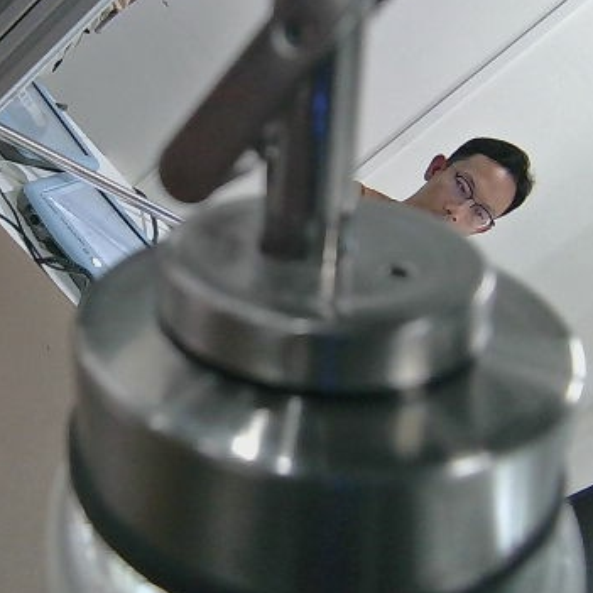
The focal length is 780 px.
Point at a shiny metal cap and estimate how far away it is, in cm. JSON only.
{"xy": [331, 511], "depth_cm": 13.9}
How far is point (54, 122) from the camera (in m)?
1.136
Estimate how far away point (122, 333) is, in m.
0.171
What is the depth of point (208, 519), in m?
0.145
